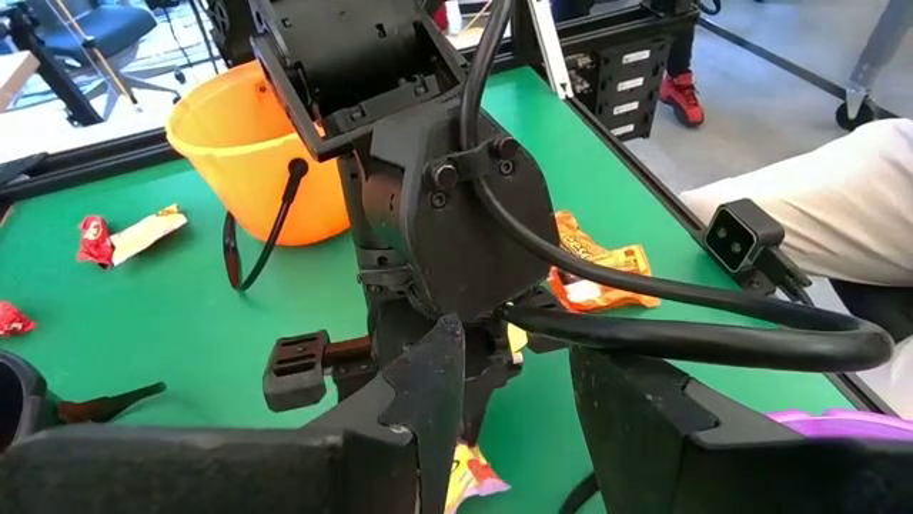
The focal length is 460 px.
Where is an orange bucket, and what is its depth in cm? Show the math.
Pixel: (230, 130)
Edges: (201, 86), (322, 241)
Size in the image = √((322 − 201)² + (241 − 86)²) = 197 px
Actual size ≈ 19.1 cm
Depth = focal length × actual size ÷ size in the image = 460 × 19.1 ÷ 197 = 44.6 cm
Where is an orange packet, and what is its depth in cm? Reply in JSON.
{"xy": [585, 297], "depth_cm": 36.5}
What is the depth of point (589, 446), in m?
0.091
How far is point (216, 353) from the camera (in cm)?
39.6
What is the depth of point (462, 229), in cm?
16.0
